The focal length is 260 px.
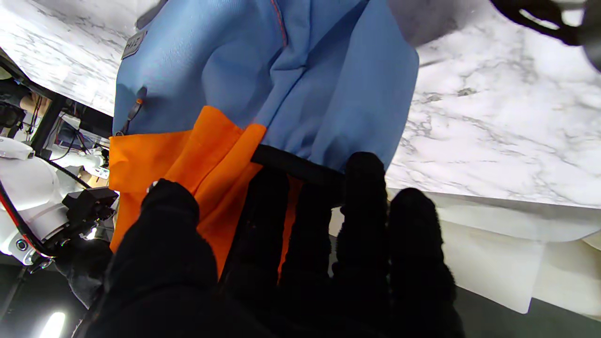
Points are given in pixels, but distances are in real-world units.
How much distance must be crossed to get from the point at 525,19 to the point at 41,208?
44.6cm

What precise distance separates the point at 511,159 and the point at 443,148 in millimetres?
66

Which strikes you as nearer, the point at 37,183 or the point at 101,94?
the point at 37,183

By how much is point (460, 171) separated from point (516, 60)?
21.4 centimetres

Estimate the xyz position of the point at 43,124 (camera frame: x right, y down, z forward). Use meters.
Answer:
(-0.985, -0.218, 0.989)

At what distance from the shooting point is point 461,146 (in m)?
0.282

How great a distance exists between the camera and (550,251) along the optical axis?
1.595ft

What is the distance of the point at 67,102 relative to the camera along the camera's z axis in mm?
1032

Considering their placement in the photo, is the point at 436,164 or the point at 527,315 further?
the point at 527,315

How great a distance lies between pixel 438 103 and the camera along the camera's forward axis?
22.5 cm

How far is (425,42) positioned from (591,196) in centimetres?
30.2

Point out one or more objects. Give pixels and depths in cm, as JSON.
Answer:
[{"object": "side pocket", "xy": [290, 164], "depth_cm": 12.2}]

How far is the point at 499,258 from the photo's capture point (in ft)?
1.764

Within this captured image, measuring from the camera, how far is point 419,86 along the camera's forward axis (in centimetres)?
21.3

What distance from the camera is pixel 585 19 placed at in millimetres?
122

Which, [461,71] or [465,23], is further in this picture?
[461,71]

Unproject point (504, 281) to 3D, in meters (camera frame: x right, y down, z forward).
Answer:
(0.431, 0.209, 0.520)

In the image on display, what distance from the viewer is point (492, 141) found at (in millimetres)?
252
